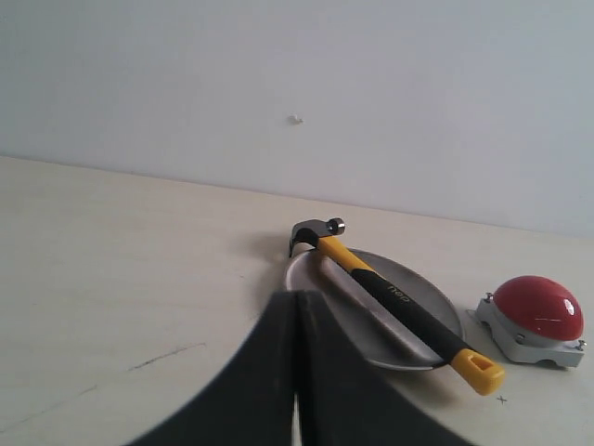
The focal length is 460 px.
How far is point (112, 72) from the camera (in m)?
0.58
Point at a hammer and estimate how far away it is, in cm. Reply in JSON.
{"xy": [481, 372], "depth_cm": 38.7}
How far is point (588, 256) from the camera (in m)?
0.79
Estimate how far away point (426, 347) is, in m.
0.47
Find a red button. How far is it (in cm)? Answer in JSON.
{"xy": [533, 301], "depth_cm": 48.4}
